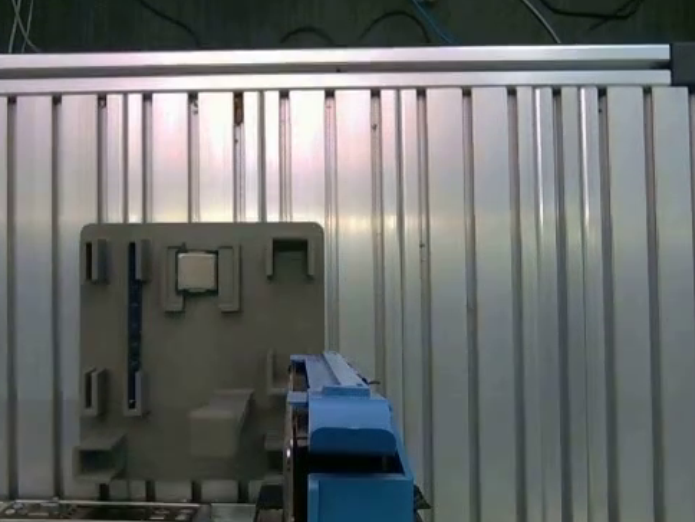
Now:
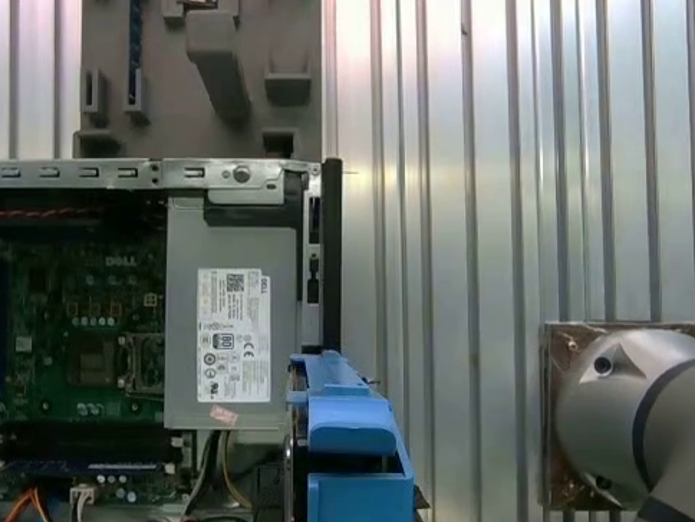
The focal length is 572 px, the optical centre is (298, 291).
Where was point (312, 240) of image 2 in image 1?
out of view
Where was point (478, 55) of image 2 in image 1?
[484, 337]
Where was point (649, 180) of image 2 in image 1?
[657, 463]
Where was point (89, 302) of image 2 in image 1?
out of view
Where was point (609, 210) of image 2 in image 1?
[616, 495]
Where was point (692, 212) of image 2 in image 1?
out of view
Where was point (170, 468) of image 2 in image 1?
out of view
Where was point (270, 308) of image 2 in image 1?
out of view
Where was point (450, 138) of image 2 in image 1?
[455, 424]
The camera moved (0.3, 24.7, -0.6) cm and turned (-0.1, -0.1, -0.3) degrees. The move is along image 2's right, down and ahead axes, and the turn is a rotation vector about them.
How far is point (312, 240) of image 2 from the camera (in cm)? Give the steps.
Match in image 1: out of view, so can't triangulate
Estimated depth ≈ 32.4 cm
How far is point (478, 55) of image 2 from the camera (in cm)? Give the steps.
Match in image 1: (484, 337)
Lens distortion: small
Without the rotation = (484, 337) rotated by (0.1, 0.1, 0.3) degrees = (485, 337)
Shift in y = 337 - 55 = 282 px
Pixels from centre = 337 - 291 = 46 px
Depth = (focal length * move down - pixels from centre * move ahead) / shift = (572 * 24.7 - 46 * (-0.6)) / 282 = (14128.4 - (-27.6)) / 282 = 14156 / 282 = 50.2 cm
